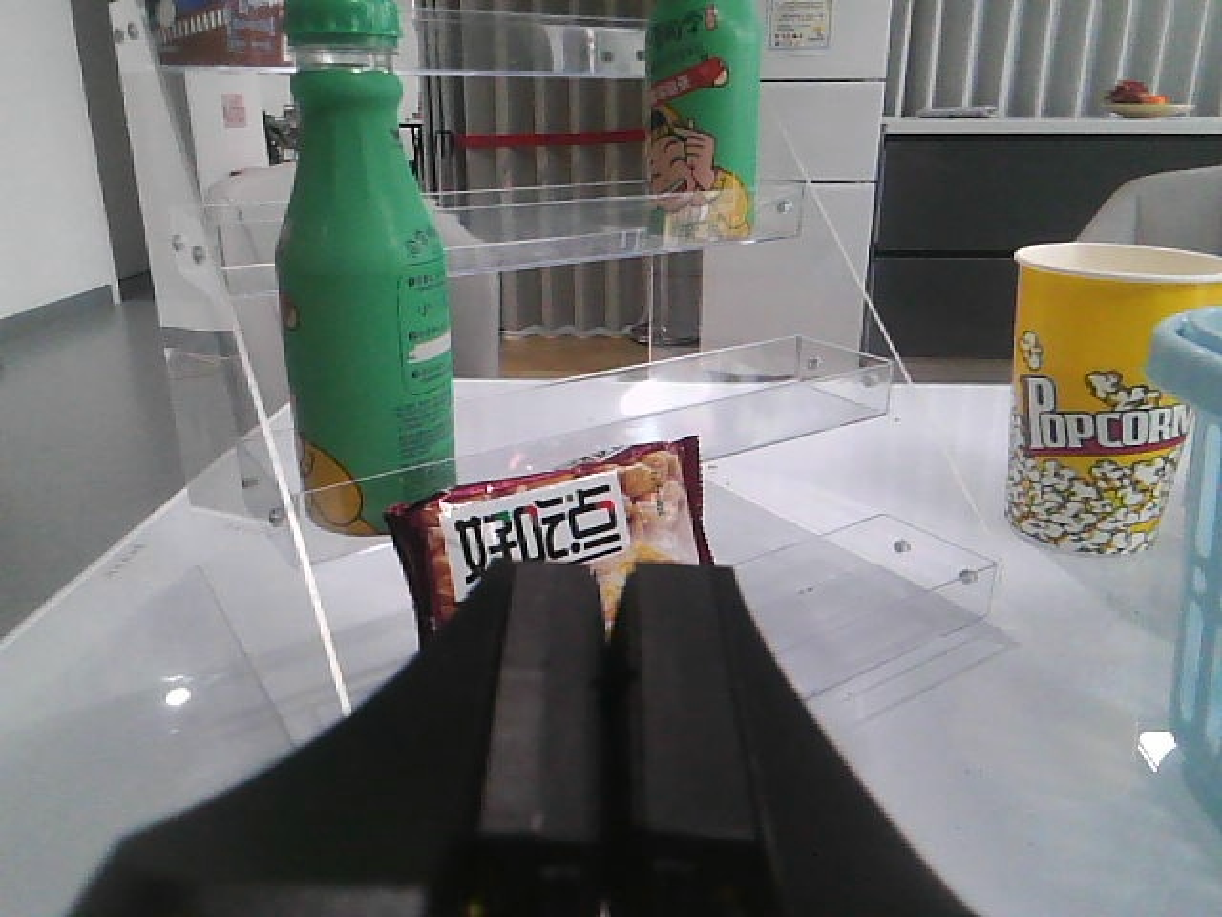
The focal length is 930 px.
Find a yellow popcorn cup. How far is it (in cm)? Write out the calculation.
Pixel: (1096, 434)
Edge pixels: (1107, 553), (1120, 244)
Size in the image = √((1120 − 1107)² + (553 − 244)²) = 309 px
True size ≈ 19.2 cm
Depth = focal length × true size / size in the image = 930 × 19.2 / 309 = 57.8 cm
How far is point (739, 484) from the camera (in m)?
0.694
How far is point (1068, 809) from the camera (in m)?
0.376
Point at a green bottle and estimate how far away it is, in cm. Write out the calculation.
Pixel: (358, 253)
Edge pixels: (277, 272), (443, 257)
Size in the image = √((443 − 277)² + (272 − 257)²) = 167 px
True size ≈ 6.2 cm
Depth = focal length × true size / size in the image = 930 × 6.2 / 167 = 34.5 cm
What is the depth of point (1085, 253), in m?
0.588
